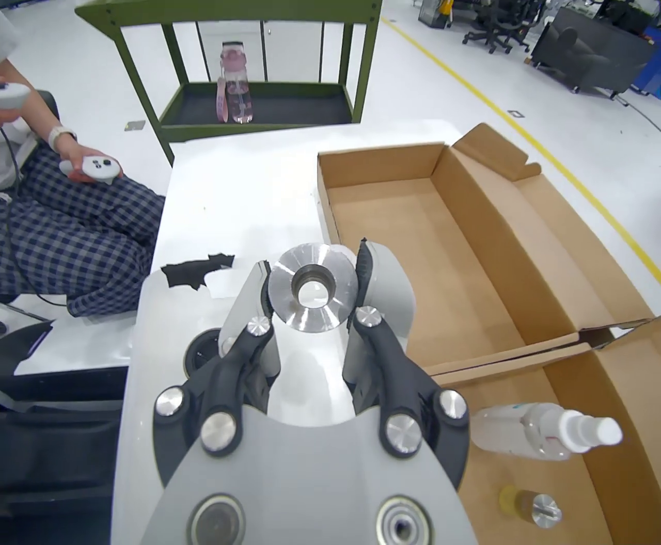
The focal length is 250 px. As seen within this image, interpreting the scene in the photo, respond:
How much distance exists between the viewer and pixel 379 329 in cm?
8.6

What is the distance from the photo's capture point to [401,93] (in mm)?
1901

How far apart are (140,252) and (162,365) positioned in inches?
16.67

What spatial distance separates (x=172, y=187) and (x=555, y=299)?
569mm

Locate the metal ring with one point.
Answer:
[334,288]

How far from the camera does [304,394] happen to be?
261 millimetres

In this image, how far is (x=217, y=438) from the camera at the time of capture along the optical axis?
0.05 m

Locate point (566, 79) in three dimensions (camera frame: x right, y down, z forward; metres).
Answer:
(2.689, -2.003, 2.344)

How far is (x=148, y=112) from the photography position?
70.7 cm

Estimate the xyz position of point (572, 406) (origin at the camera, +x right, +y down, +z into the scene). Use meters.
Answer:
(0.267, 0.152, 0.233)

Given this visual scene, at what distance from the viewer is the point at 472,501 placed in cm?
20.8

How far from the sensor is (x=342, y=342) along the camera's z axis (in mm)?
289

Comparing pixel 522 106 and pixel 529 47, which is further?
pixel 529 47

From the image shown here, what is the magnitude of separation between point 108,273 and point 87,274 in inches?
1.45

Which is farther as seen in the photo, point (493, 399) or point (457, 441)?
point (493, 399)

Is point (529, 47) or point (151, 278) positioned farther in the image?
point (529, 47)

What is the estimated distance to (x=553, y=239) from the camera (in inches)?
15.15

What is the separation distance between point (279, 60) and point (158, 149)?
3.121 ft
